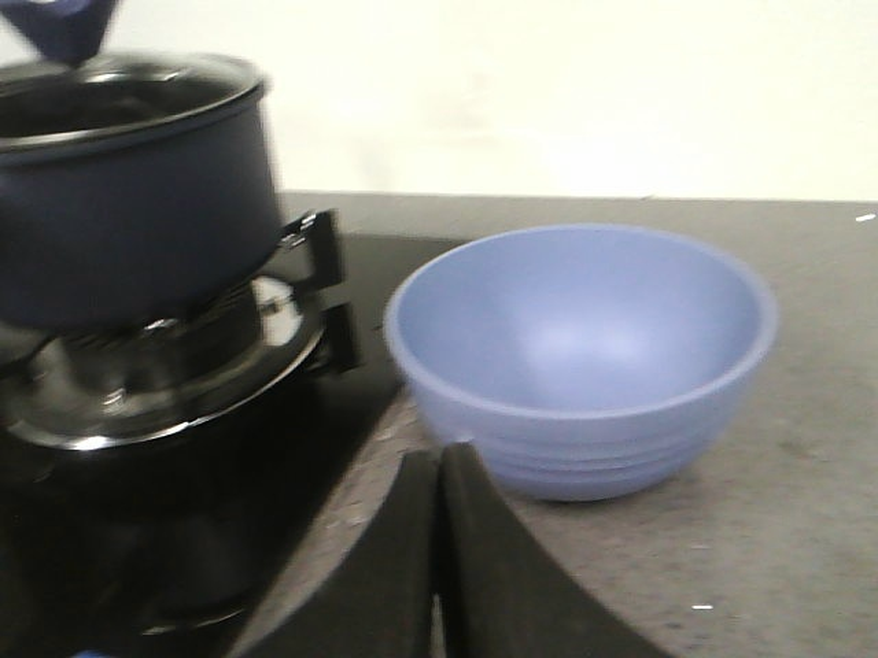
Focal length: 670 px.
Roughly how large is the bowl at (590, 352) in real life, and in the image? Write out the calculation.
Real span ~ 12.4 cm
Opposite edges: (403, 376), (770, 346)
Apparent span = sqrt((770 - 403)**2 + (376 - 346)**2) = 368 px
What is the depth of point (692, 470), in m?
0.280
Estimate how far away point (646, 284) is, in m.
0.316
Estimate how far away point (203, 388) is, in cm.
34.3
